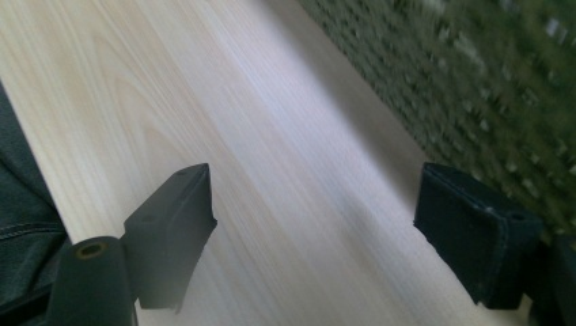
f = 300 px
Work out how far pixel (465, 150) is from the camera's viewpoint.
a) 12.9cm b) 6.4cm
a
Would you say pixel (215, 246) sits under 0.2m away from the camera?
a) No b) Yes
b
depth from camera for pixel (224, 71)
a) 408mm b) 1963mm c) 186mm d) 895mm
c
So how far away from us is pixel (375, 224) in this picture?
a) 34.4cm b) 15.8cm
b
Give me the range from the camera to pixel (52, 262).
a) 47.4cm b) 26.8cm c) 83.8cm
b
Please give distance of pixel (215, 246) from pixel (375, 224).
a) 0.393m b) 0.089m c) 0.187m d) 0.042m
b
